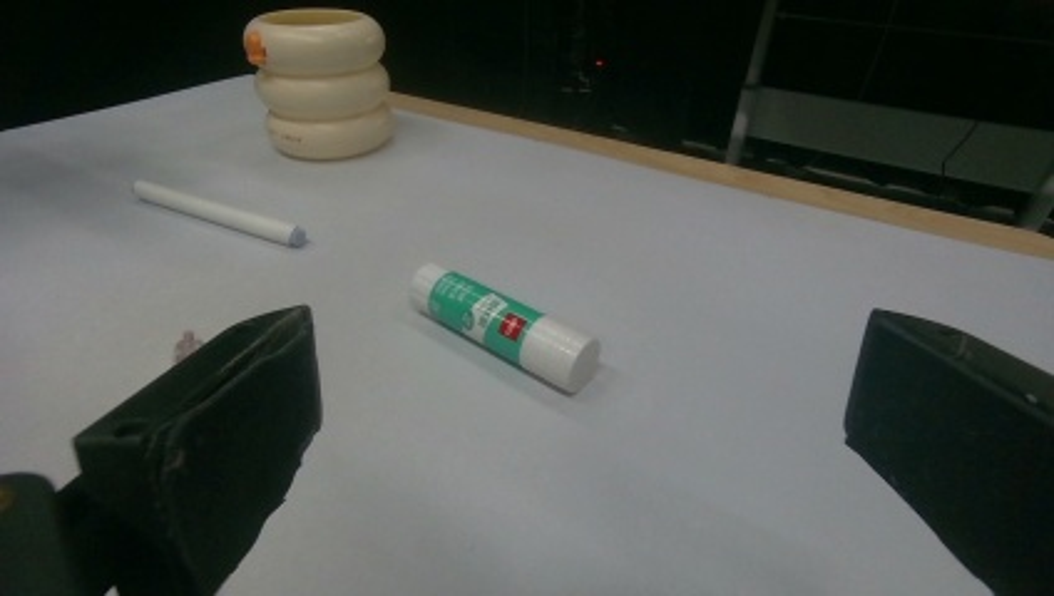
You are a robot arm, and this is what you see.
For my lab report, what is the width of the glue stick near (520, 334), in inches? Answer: 1.0 inches
